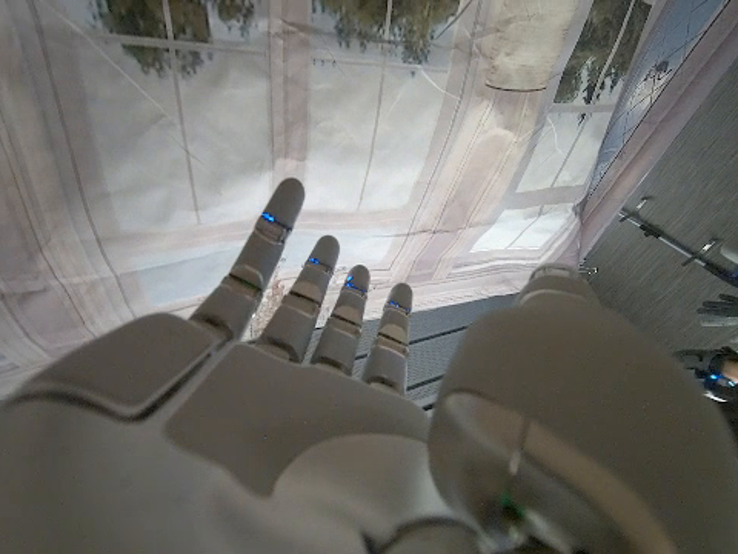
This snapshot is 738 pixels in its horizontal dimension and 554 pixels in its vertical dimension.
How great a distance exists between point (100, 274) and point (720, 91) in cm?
208.0

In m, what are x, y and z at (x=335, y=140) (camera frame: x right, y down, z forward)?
(-0.037, -0.135, 0.370)

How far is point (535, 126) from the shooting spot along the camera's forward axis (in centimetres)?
48.9

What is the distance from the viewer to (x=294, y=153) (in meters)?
0.358

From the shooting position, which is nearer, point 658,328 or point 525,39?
point 525,39

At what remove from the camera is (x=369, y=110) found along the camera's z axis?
14.43 inches

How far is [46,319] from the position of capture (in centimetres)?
37.9

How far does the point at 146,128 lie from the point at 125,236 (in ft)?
0.363

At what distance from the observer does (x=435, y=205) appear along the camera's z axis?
515 millimetres

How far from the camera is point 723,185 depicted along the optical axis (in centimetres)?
146.5

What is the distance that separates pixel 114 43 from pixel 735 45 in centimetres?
94.4

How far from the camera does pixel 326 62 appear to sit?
328 millimetres

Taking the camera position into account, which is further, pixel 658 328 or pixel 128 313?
pixel 658 328

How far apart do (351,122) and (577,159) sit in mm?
412

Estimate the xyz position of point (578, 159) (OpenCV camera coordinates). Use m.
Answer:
(0.335, -0.174, 0.581)

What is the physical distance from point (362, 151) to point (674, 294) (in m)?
1.860

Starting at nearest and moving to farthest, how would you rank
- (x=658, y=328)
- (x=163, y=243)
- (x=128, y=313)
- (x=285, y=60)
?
(x=285, y=60), (x=163, y=243), (x=128, y=313), (x=658, y=328)

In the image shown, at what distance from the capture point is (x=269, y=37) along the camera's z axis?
0.303m

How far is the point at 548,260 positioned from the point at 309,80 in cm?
64.8

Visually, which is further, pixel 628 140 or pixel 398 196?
pixel 628 140

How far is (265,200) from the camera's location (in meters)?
0.388

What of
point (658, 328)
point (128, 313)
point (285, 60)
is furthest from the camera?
point (658, 328)

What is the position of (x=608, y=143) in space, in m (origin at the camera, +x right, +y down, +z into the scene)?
(0.484, -0.249, 0.740)
